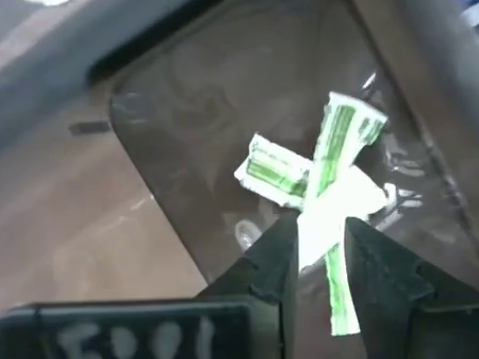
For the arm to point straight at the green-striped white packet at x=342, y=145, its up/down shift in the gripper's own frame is 1.7 cm up.
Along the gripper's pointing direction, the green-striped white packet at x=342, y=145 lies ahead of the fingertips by 3.9 cm.
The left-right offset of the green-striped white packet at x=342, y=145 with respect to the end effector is 1.0 cm right.
